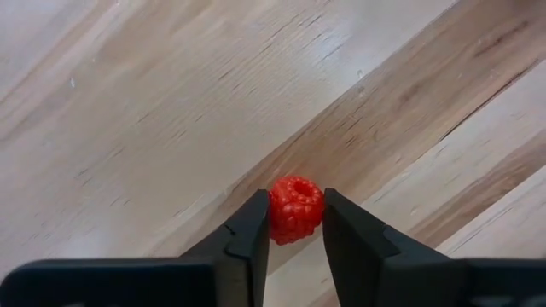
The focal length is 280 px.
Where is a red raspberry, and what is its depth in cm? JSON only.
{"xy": [297, 205], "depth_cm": 10.1}
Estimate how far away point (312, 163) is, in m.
0.120
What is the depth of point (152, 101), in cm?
10.8
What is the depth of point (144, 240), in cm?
12.0
